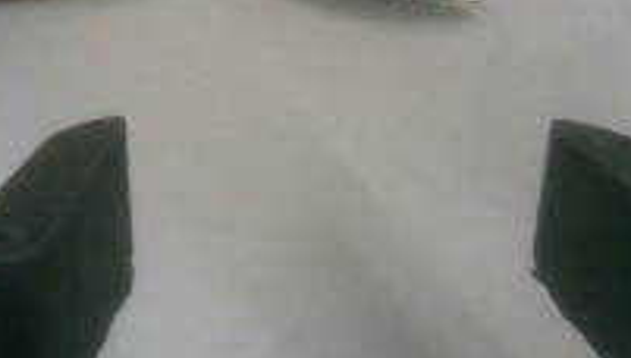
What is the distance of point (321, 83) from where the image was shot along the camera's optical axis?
18.6cm

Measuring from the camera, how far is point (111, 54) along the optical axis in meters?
0.195

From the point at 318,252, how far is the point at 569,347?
5.8 cm

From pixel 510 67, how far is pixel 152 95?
0.098 m

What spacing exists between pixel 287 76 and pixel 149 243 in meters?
0.058

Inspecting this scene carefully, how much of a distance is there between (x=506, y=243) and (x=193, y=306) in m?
0.074

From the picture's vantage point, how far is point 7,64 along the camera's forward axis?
7.73 inches

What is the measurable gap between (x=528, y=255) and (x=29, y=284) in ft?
0.403

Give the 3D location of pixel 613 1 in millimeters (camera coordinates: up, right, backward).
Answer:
(49, 82, -191)

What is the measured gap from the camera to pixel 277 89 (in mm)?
186

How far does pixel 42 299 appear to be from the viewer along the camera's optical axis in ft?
0.220

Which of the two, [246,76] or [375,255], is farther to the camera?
[246,76]

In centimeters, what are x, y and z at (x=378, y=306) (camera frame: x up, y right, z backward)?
(-2.8, 1.4, -15.9)

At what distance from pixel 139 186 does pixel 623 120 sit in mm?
124

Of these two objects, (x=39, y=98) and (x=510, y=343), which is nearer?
(x=510, y=343)

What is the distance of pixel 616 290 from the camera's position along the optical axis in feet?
0.282

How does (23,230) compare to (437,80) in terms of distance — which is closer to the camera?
(23,230)

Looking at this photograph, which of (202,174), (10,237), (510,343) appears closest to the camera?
(10,237)

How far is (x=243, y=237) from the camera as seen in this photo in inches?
6.62

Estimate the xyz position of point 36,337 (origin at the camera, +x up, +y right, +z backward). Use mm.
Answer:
(-16, -28, -67)

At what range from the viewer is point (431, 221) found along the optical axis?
16.7 centimetres

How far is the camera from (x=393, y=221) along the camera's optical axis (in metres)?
0.167

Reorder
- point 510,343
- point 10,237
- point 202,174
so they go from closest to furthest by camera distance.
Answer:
point 10,237
point 510,343
point 202,174
